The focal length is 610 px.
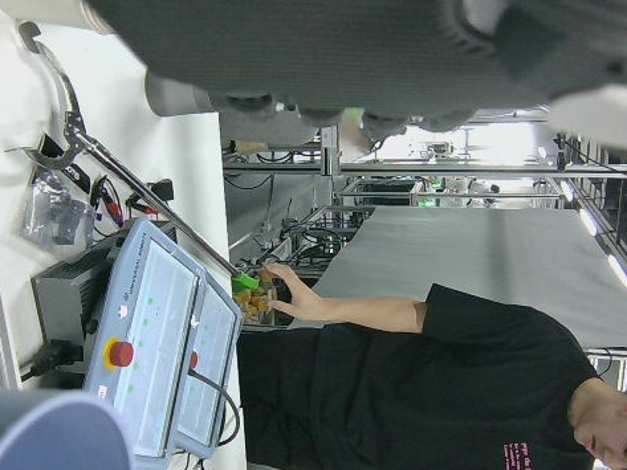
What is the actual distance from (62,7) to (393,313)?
843mm

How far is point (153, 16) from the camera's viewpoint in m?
0.09

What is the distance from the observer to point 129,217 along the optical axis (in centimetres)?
89.2

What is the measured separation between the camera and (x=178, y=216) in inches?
37.22

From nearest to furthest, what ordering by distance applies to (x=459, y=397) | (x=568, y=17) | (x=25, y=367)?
(x=568, y=17) → (x=25, y=367) → (x=459, y=397)

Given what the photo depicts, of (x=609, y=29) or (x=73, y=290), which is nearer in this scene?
(x=609, y=29)

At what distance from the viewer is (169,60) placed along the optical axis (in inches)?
4.07

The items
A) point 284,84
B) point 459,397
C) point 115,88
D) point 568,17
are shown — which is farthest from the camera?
point 459,397

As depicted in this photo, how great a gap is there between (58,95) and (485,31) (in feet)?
2.48

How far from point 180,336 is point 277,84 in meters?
0.80

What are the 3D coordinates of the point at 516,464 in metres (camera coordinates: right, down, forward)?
(0.390, 0.441, 1.155)

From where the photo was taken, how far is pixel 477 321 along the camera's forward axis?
1221mm

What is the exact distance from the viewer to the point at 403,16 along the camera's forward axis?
85 mm

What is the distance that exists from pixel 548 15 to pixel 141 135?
90.5 cm

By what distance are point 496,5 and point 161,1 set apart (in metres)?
0.05

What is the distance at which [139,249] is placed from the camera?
0.77 metres

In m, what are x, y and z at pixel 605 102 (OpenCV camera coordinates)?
(0.045, -0.021, 0.095)

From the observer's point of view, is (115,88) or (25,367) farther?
(115,88)

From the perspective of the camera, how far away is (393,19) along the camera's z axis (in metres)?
0.09

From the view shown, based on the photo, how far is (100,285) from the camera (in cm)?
75.7

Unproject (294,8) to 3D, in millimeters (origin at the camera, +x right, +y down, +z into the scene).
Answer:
(-3, -31, 86)

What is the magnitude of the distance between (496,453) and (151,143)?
0.85 m

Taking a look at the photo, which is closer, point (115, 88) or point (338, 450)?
point (115, 88)
